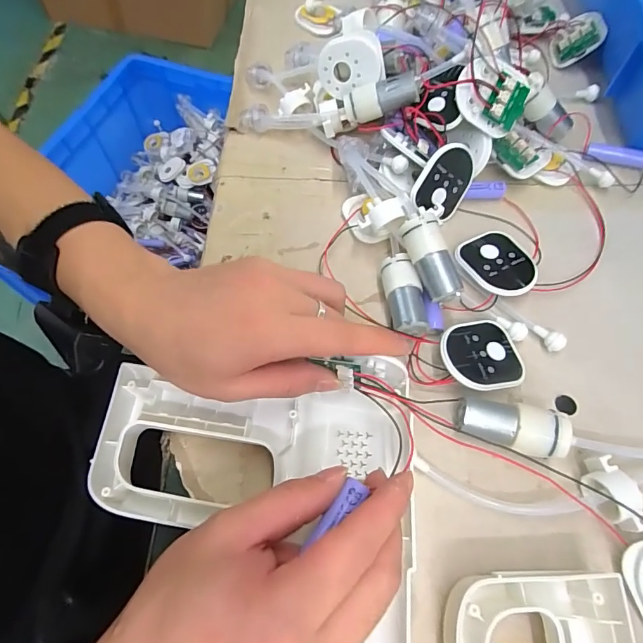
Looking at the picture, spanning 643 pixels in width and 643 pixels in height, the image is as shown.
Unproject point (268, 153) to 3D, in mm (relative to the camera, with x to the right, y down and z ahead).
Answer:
(-49, -154, 391)

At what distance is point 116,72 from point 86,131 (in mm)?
148

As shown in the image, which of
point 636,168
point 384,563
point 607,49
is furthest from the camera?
point 607,49

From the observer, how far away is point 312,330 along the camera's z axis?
0.718ft

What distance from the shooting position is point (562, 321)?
1.014ft

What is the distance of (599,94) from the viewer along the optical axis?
1.365 feet

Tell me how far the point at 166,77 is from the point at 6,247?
0.816 m

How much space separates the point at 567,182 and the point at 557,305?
0.422 feet

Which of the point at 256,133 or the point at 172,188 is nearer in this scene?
the point at 256,133

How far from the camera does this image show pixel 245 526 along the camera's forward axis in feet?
0.597

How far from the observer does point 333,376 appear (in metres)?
0.244

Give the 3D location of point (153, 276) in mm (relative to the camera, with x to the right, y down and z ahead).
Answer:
(-93, -25, 235)

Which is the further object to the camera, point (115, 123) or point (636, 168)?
point (115, 123)

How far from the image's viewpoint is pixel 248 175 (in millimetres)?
376

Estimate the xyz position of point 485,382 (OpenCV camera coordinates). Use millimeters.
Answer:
(104, 38, 271)

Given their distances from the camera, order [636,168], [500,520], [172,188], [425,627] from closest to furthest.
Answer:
[425,627]
[500,520]
[636,168]
[172,188]

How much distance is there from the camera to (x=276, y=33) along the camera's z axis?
1.663 feet

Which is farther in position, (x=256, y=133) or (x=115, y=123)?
(x=115, y=123)

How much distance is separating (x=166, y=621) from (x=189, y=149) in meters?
0.891

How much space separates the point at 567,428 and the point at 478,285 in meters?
0.112

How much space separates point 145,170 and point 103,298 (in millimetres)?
775

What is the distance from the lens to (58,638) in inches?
8.35

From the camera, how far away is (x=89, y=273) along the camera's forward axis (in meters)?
0.241
